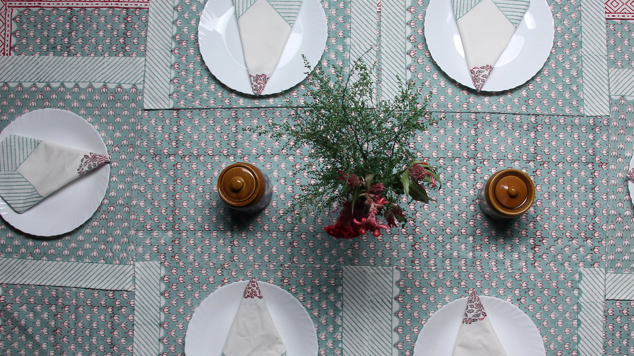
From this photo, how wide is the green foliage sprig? About 297 mm.
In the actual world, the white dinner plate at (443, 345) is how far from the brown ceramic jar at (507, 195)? About 329 mm.
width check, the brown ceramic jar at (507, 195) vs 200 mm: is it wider Nope.
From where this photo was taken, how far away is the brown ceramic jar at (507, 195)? About 1007 mm.
